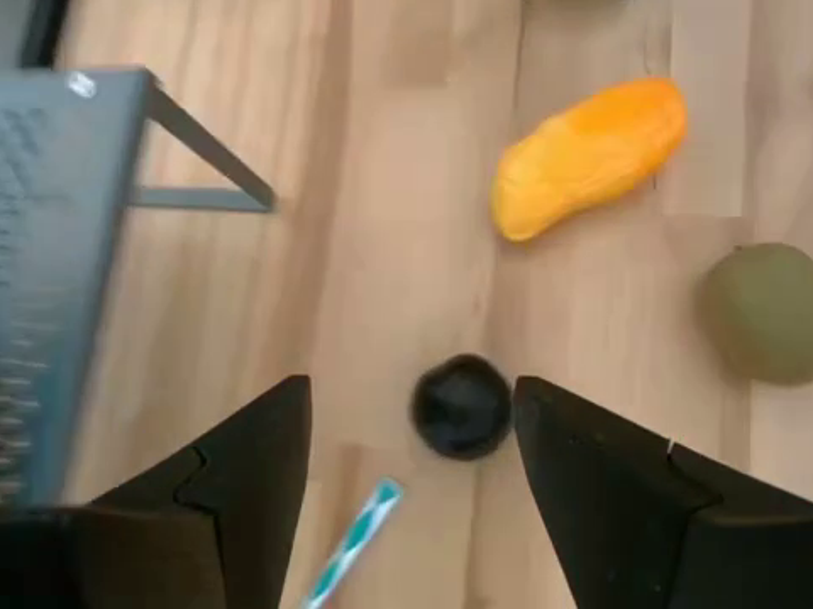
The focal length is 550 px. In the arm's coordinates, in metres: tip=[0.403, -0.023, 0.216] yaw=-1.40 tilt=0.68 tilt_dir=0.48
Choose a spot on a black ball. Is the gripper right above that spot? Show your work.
Black ball: pixel (461, 408)
Going straight down, the gripper lands at: (476, 450)
Offset right in the image: about -0.005 m
Offset up in the image: about 0.021 m
Image right, in the arm's axes = (cos(yaw), sin(yaw)) = (cos(-1.40), sin(-1.40)) = (0.170, -0.985)
Image up, in the arm's axes = (-sin(yaw), cos(yaw)) = (0.985, 0.170)
Move = offset right * image right + offset up * image up = -0.005 * (0.170, -0.985) + 0.021 * (0.985, 0.170) = (0.020, 0.008) m
Goal = tip + move = (0.403, -0.023) + (0.020, 0.008) = (0.423, -0.015) m
Length of the move = sqrt(0.020^2 + 0.008^2) = 0.022 m
Lined up (within 0.02 m)? 0.022 >= 0.02, so no
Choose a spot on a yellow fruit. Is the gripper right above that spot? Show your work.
Yellow fruit: pixel (597, 146)
Going straight down, the gripper lands at: (476, 450)
Offset right in the image: about 0.074 m
Offset up in the image: about 0.155 m
Image right, in the arm's axes = (cos(yaw), sin(yaw)) = (cos(-1.40), sin(-1.40)) = (0.170, -0.985)
Image up, in the arm's axes = (-sin(yaw), cos(yaw)) = (0.985, 0.170)
Move = offset right * image right + offset up * image up = 0.074 * (0.170, -0.985) + 0.155 * (0.985, 0.170) = (0.165, -0.047) m
Goal = tip + move = (0.403, -0.023) + (0.165, -0.047) = (0.568, -0.070) m
Length of the move = sqrt(0.165^2 + (-0.047)^2) = 0.172 m
Lined up (within 0.02 m)? 0.172 >= 0.02, so no
